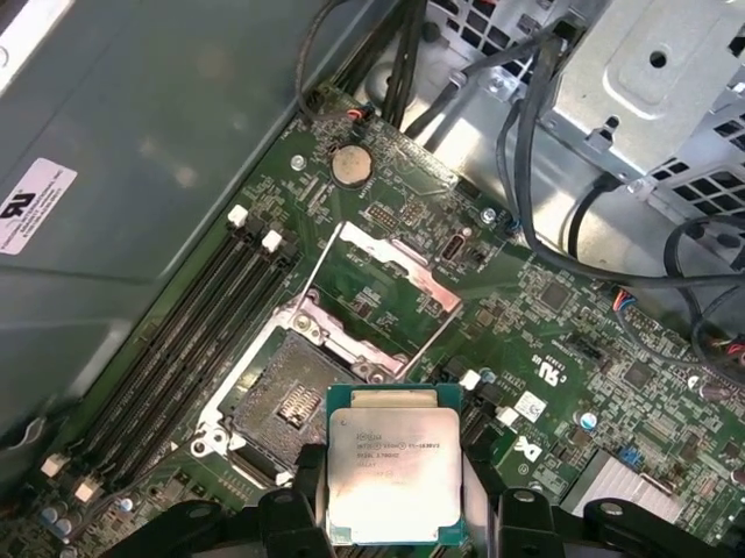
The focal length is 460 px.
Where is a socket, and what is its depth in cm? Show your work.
Pixel: (291, 401)
Endpoints: (260, 448), (327, 357)
Span in pixels = √((327 - 260)² + (448 - 357)²) = 113 px
Physical span ≈ 5.6 cm
Depth = focal length · physical span / span in pixels = 460 · 5.6 / 113 = 22.8 cm
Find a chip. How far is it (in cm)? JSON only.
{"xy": [395, 477], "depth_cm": 14.9}
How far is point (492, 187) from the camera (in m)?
0.25
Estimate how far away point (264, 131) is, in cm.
22.7
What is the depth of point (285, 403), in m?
0.23
